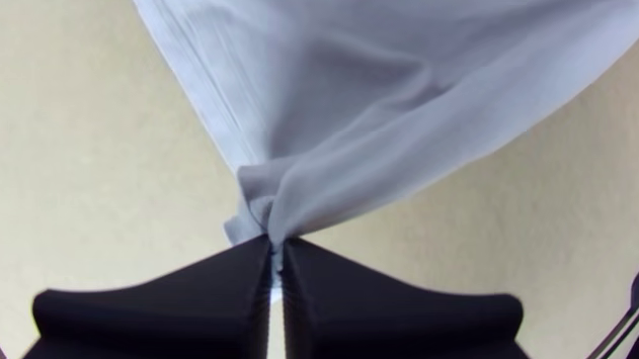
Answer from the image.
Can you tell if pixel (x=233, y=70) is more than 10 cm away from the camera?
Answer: yes
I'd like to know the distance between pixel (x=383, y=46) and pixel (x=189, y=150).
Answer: 13.3 cm
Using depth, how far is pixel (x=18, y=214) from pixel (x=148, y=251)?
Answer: 11.5 cm
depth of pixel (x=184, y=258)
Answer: 20.5 cm
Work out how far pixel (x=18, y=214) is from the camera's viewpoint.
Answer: 18.9 cm
